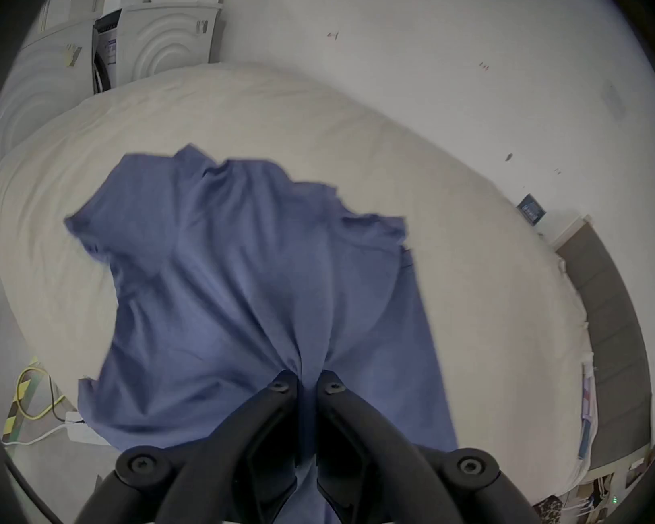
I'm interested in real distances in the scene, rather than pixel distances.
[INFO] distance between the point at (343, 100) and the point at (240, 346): 89.6cm.
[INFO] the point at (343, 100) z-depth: 72.7cm.
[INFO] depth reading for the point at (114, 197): 17.8cm.
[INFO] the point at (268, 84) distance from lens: 59.1cm.
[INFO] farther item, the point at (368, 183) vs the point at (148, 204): The point at (368, 183).
